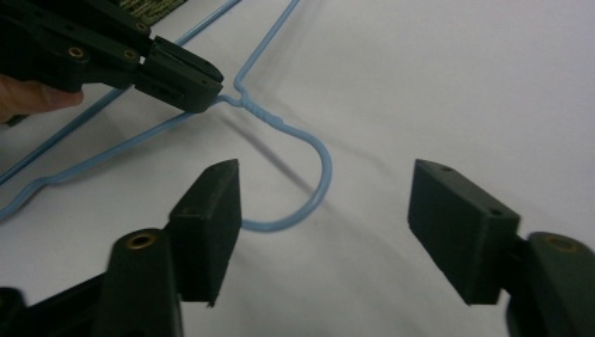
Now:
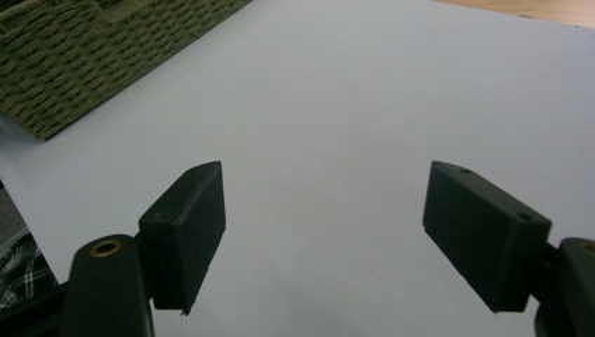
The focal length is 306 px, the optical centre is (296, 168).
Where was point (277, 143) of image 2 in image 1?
[362, 202]
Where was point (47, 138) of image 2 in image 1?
[7, 119]
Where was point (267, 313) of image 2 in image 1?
out of view
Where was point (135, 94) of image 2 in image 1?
hidden
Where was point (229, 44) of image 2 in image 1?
out of view
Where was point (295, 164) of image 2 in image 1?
[397, 259]
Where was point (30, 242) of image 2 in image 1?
out of view
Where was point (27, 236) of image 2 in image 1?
out of view
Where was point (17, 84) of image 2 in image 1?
out of view
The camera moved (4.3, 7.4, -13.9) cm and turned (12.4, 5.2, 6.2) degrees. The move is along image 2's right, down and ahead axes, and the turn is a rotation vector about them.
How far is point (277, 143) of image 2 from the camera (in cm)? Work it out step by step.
Match in image 1: (362, 202)
Lens distortion: small
Corrected for the turn = (362, 202) rotated by (-12.4, -5.2, -6.2) degrees = (343, 264)
Shift in y = 264 - 143 = 121 px
Pixels from centre = 264 - 168 = 96 px
Depth = (focal length × move down - pixels from centre × move ahead) / shift = (306 × 7.4 - 96 × (-13.9)) / 121 = (2264.4 - (-1334.4)) / 121 = 3598.8 / 121 = 29.7 cm
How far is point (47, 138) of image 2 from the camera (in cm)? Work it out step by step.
Match in image 1: (7, 119)
Lens distortion: small
Corrected for the turn = (7, 119) rotated by (-12.4, -5.2, -6.2) degrees = (-51, 220)
Shift in x = -51 - 47 = -98 px
Pixels from centre = -51 - 296 = -347 px
Depth = (focal length × move right - pixels from centre × move ahead) / shift = (306 × 4.3 - (-347) × (-13.9)) / (-98) = (1315.8 - 4823.3) / (-98) = -3507.5 / (-98) = 35.8 cm
